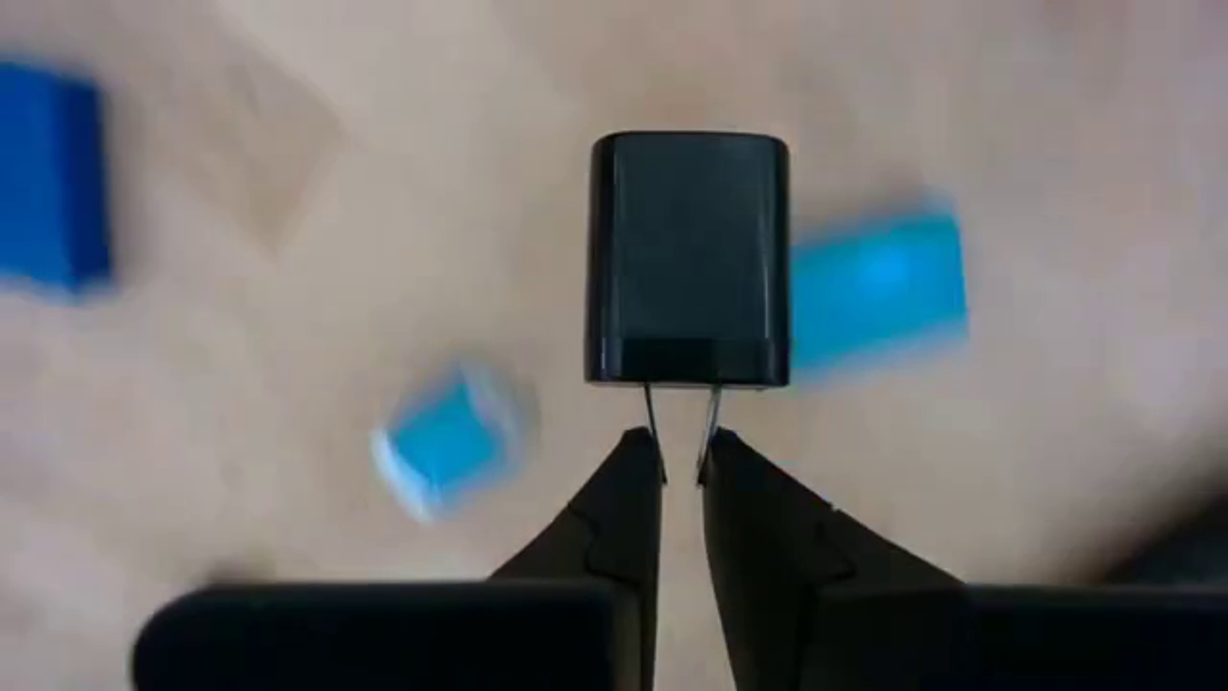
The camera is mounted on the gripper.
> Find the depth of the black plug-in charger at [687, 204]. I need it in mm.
90
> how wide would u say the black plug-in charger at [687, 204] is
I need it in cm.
2.9
